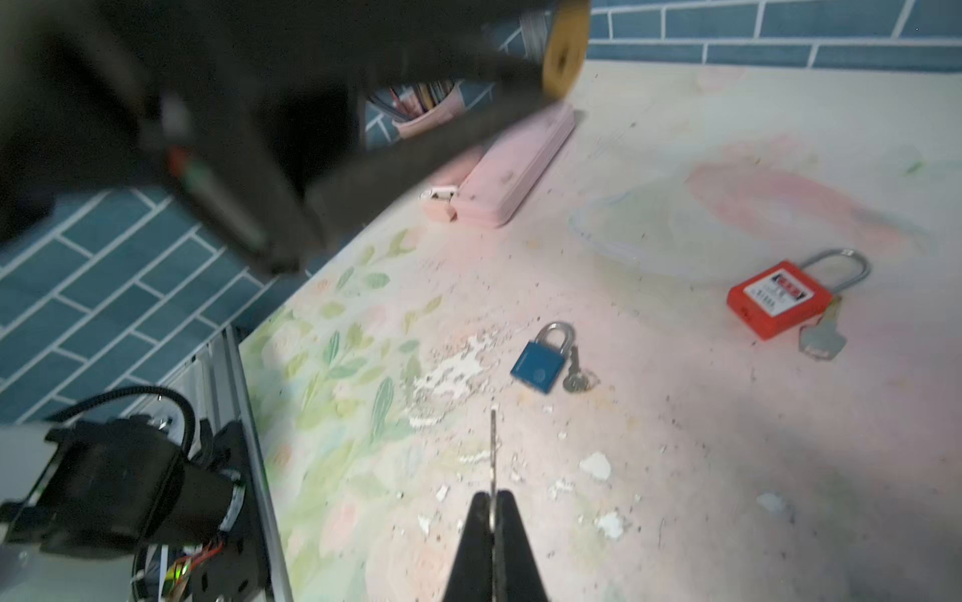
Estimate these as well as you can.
Operator: If this image had been mistakenly mirrored left-to-right, on which side of the red padlock at (779, 297) would the small blue padlock at (539, 364) appear, right or left?
Robot: right
Operator: A box must be placed so both the silver key at (576, 383) and the red padlock at (779, 297) are to its right in the image. Which one should it sit just beside, the red padlock at (779, 297) or the silver key at (576, 383)?
Robot: the silver key
